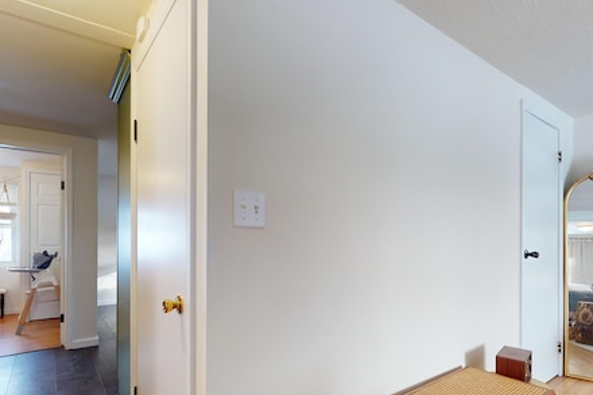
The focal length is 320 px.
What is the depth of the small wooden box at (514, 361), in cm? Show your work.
Endpoints: (495, 363), (532, 363)
Real size ≈ 19.4 cm
Apparent size = 532 - 495 = 37 px
Distance = focal length * real size / apparent size = 320 * 19.4 / 37 = 167.8 cm
